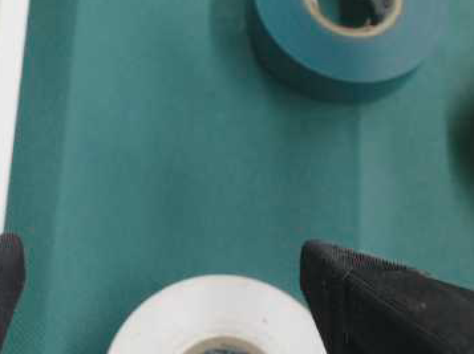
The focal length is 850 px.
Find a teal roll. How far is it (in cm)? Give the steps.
Location: (331, 61)
Edge pixels: (251, 5), (444, 5)
Apparent size = 444 - 251 = 193 px
Actual size ≈ 7.1 cm
Depth = focal length · actual size / apparent size = 850 · 7.1 / 193 = 31.3 cm
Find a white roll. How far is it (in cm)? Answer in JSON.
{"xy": [243, 320], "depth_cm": 26.1}
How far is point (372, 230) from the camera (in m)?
0.29
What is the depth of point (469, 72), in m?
0.32
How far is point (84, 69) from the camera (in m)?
0.30
